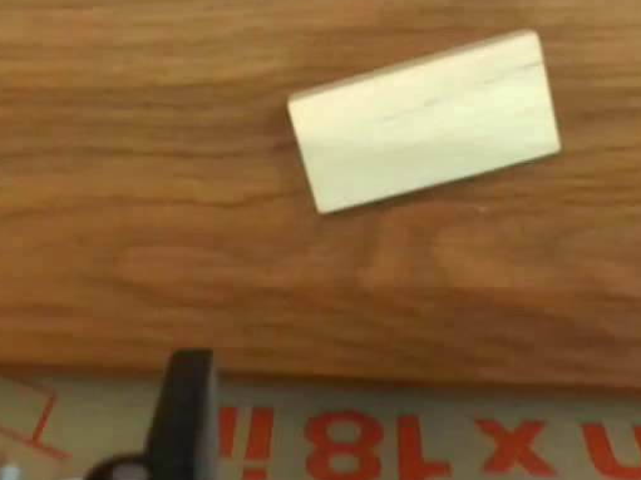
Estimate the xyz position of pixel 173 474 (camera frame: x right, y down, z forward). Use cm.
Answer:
(-1.8, 3.0, 11.4)

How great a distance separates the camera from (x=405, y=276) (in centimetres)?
25.7

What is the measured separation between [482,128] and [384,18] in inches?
1.49

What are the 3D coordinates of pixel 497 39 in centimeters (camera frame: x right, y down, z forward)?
(4.4, -4.9, 23.0)

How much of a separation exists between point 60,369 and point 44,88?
82 millimetres

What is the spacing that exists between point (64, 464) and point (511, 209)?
13.6cm

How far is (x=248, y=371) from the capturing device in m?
0.267

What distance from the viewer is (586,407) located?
25.8 centimetres

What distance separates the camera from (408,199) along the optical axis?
25.1 cm

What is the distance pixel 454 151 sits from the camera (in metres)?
0.233

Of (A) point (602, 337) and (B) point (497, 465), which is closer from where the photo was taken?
(B) point (497, 465)

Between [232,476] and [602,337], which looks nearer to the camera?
[232,476]

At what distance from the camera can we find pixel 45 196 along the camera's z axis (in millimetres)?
256

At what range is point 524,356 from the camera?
26.2 cm

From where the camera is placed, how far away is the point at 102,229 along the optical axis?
0.258 meters

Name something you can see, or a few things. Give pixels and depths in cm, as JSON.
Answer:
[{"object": "wooden bar", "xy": [425, 122], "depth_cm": 23.1}]

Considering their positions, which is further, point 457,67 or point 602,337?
point 602,337
